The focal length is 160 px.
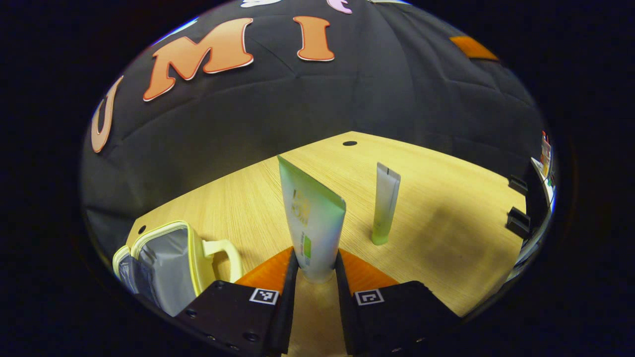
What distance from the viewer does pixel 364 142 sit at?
0.568m

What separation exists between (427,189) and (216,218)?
46.7 cm

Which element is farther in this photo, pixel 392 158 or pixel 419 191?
pixel 392 158

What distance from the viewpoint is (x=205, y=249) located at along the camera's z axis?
176 millimetres

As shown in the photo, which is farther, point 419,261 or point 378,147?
point 378,147

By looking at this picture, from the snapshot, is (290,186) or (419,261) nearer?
(290,186)

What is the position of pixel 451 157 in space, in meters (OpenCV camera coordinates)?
(0.417, -0.082, 0.356)

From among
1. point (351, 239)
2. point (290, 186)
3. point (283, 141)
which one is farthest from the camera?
point (283, 141)

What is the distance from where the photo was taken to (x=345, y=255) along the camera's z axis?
4.91 inches

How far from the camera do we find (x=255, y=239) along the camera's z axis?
0.790 feet

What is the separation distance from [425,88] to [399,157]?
530 mm

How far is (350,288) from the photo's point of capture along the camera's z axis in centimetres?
7.4

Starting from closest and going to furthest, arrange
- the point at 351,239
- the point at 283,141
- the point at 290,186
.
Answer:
the point at 290,186
the point at 351,239
the point at 283,141

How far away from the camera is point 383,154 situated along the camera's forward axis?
0.441 m

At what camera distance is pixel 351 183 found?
0.343 m

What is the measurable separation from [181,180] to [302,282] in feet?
1.814

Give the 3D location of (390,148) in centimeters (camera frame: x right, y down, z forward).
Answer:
(24.5, -12.6, 47.9)

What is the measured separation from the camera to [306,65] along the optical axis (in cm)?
43.8

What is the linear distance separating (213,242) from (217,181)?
1.226ft

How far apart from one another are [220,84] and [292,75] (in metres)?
0.256

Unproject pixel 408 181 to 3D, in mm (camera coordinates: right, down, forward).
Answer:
(199, 1, 306)

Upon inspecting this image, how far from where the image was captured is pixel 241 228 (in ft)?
0.885

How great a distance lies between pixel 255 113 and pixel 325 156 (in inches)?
11.31
